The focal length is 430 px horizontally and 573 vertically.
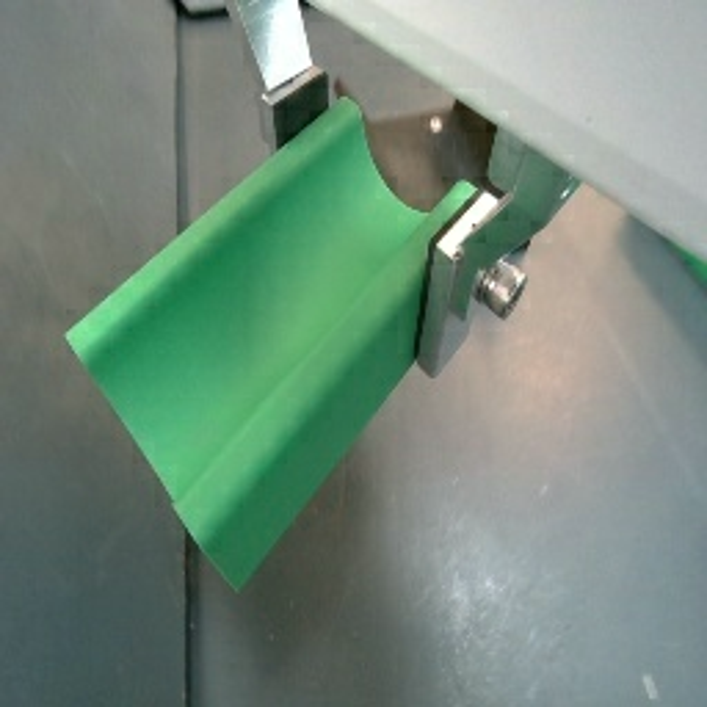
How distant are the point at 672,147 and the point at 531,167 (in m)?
0.041

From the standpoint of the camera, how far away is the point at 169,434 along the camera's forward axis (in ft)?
0.392

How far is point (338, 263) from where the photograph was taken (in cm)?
14.8

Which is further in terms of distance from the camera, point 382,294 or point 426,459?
point 426,459

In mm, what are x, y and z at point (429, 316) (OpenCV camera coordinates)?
(25, -8, 128)

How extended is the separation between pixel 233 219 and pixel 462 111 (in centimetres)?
26.7

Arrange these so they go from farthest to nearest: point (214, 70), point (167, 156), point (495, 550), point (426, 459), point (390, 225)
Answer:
1. point (214, 70)
2. point (167, 156)
3. point (426, 459)
4. point (495, 550)
5. point (390, 225)

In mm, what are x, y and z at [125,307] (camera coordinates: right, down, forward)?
(-64, -10, 125)

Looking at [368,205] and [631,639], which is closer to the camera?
[368,205]

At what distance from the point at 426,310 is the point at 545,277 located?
0.607ft

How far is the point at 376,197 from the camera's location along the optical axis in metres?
0.162

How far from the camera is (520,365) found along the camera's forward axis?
0.809 feet

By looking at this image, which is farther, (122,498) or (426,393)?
(426,393)

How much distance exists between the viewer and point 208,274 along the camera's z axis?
5.28 inches

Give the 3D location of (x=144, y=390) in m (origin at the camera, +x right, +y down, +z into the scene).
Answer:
(-0.057, 0.008, 0.123)

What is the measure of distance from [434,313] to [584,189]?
0.842 ft

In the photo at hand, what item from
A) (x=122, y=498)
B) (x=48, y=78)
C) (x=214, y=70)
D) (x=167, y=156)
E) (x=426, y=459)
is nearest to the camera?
(x=122, y=498)

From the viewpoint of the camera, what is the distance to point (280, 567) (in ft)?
0.646

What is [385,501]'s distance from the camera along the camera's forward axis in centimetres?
21.1

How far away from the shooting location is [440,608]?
190 mm

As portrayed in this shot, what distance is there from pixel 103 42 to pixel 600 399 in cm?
37.6

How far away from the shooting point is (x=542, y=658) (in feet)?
0.593

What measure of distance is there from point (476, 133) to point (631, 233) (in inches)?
4.77
